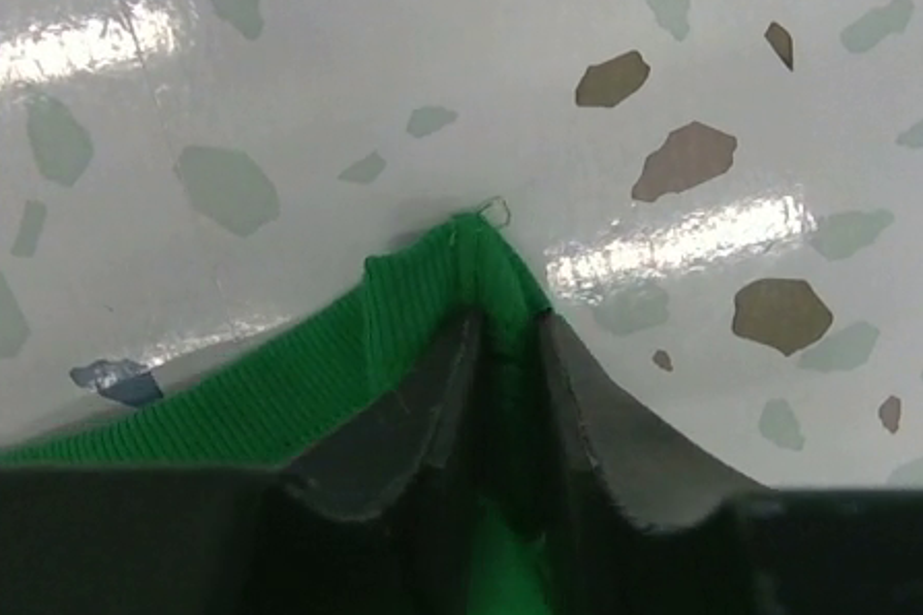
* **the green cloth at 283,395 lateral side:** Left.
